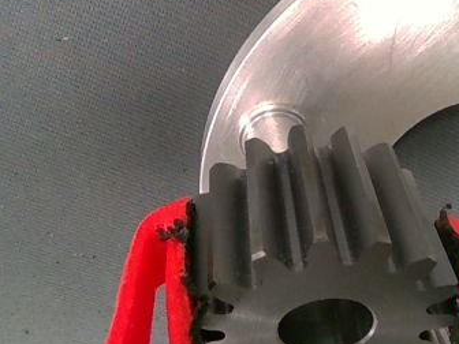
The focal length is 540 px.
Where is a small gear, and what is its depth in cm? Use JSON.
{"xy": [323, 265], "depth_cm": 7.4}
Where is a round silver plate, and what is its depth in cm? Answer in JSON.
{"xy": [450, 10], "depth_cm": 11.8}
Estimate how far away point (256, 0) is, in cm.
12.4
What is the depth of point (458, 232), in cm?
8.3
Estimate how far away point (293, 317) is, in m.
0.087
